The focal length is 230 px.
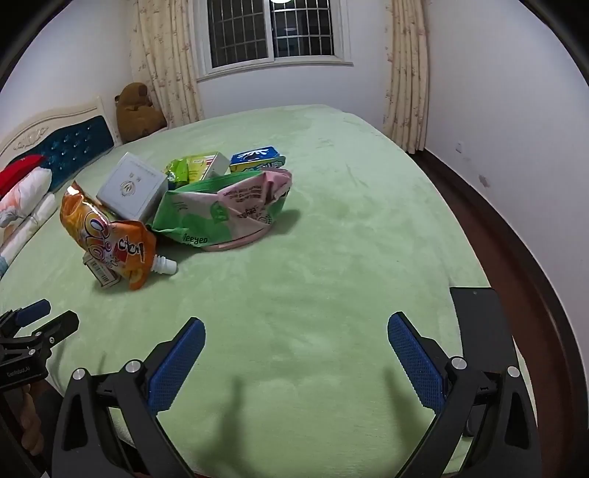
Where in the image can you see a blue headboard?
[70,147]

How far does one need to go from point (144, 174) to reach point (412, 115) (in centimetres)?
241.6

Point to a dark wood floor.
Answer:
[495, 252]

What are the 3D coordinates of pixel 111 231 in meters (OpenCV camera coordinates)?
(-0.173, -0.023, 0.161)

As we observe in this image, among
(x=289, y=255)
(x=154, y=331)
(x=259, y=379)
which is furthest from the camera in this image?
(x=289, y=255)

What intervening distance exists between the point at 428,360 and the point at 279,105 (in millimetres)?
2333

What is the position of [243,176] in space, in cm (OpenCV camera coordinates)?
(-5.1, -7.8, 21.0)

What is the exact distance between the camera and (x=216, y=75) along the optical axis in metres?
1.594

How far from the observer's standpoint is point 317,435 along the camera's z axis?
0.355 ft

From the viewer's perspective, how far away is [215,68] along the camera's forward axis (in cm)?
159.4

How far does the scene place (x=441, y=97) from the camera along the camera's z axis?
4.456 feet

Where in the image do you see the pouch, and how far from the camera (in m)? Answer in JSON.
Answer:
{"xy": [107, 235], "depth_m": 0.161}

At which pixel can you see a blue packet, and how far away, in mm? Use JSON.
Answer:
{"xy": [258, 156], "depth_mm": 318}

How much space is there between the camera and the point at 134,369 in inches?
2.33

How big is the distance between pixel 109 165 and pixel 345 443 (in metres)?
1.434

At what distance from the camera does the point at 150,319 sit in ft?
0.589

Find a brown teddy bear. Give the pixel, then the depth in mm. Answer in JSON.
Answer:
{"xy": [138, 110], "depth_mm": 1458}

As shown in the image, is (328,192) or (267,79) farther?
(267,79)

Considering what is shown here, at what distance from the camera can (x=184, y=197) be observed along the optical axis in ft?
0.665

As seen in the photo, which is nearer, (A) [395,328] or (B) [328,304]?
(A) [395,328]

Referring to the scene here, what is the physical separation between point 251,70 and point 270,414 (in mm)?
2434

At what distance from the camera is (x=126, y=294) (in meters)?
0.202

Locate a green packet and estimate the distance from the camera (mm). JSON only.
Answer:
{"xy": [191, 169], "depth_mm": 309}
